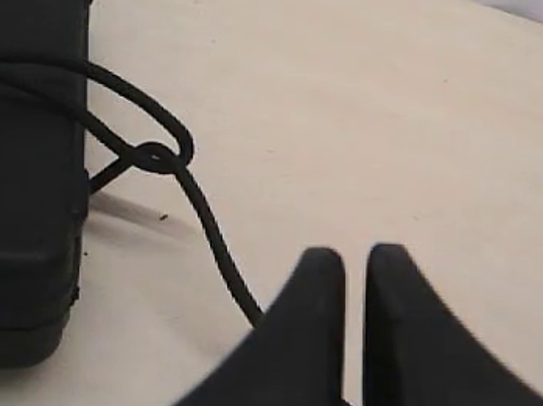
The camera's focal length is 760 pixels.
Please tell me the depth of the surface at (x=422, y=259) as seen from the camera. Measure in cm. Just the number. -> 40.7
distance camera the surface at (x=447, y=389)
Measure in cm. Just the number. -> 7.7
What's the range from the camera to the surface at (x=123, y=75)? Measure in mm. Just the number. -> 459
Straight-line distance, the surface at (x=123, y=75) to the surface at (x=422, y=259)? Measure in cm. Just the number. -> 20.5
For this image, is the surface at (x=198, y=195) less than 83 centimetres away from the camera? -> yes
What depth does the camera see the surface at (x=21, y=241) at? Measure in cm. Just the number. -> 26.7
